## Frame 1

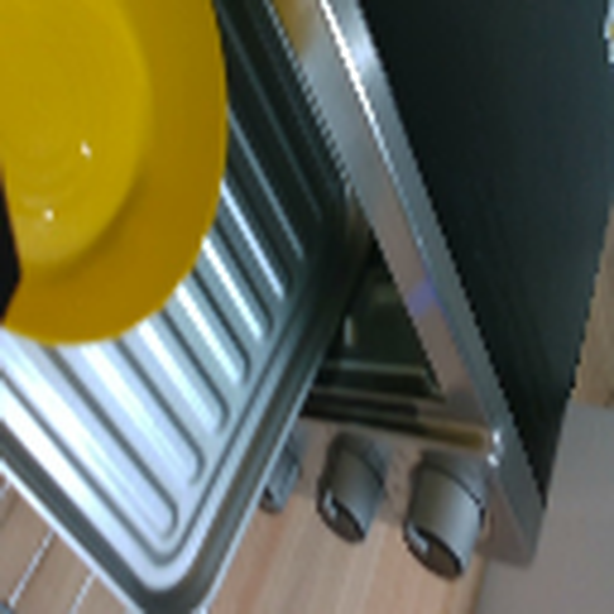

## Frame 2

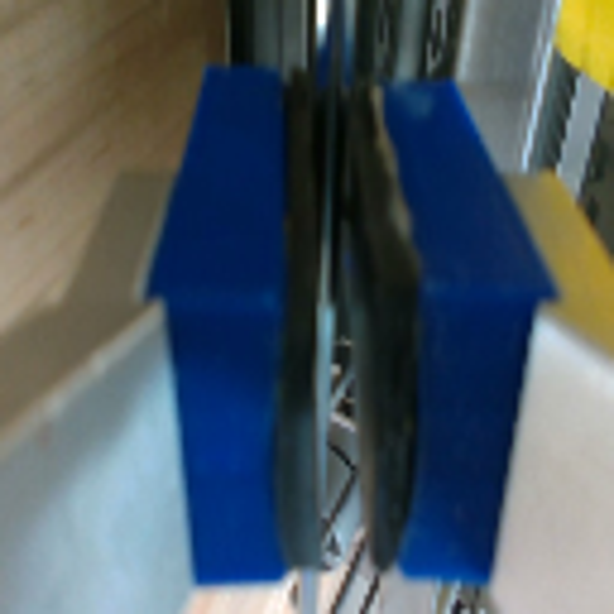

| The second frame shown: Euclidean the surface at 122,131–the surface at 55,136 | 1.9 cm |
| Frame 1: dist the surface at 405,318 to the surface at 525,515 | 9.0 cm |
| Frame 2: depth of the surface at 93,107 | 15.4 cm |
